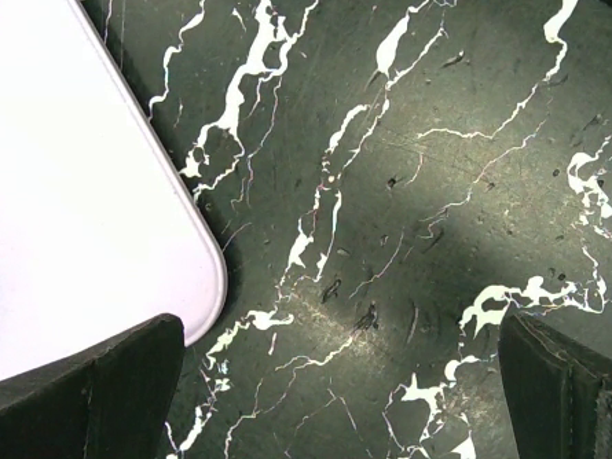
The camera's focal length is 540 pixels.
Measured from the fingertips, the lilac tray @ column 80, row 241 is 18.2 cm away.
